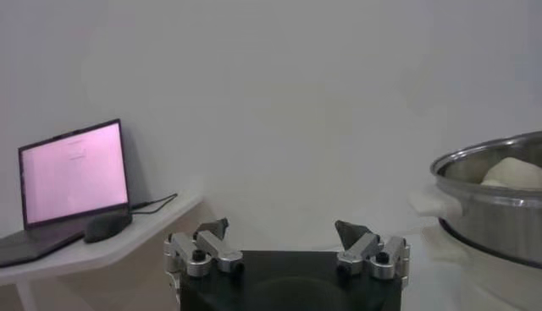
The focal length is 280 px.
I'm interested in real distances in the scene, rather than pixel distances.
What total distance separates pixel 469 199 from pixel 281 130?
45.1cm

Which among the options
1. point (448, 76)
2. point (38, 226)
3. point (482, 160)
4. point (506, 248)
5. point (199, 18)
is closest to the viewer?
point (506, 248)

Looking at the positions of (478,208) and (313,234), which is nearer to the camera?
(478,208)

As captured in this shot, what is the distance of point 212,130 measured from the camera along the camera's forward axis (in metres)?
0.722

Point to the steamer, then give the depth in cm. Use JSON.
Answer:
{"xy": [491, 190], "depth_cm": 26.8}

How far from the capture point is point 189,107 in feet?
2.380

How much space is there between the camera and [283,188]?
0.707m

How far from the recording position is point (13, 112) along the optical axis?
82.4 cm

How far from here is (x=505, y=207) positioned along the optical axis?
0.261 metres

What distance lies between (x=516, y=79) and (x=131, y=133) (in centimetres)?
92.7

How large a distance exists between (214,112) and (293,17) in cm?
29.8

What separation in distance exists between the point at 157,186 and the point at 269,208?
31.8 cm

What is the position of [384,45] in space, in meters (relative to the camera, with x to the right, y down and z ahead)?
(0.253, -0.251, 0.622)

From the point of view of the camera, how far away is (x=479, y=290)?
1.065ft

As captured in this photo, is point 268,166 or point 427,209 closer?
point 427,209

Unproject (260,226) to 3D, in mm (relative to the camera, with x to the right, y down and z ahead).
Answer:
(-31, 184, 732)

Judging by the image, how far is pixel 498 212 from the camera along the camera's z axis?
0.880 feet

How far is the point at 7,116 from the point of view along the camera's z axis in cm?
82.8
